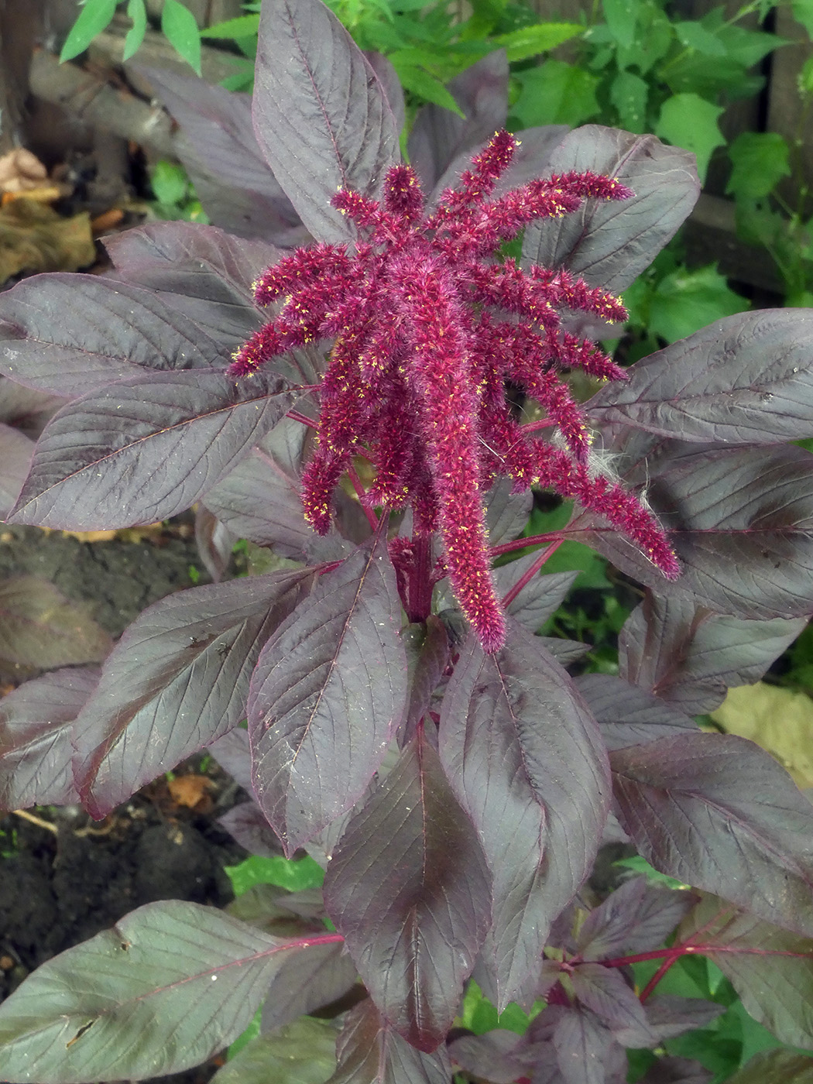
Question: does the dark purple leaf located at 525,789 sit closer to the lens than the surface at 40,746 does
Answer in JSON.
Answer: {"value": true}

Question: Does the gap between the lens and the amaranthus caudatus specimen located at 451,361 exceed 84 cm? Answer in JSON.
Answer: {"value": false}

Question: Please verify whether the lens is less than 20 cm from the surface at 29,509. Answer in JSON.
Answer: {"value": false}

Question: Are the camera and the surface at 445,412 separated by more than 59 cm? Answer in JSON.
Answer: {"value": false}

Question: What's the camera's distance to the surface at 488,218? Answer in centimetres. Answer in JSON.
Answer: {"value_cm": 47.2}

